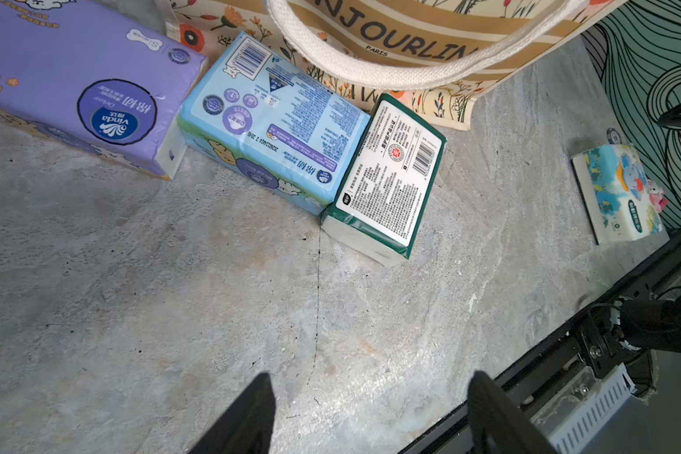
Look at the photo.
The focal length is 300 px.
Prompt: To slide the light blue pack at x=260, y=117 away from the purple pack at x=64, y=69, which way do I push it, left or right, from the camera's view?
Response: right

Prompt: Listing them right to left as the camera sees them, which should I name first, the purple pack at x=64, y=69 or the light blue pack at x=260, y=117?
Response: the light blue pack

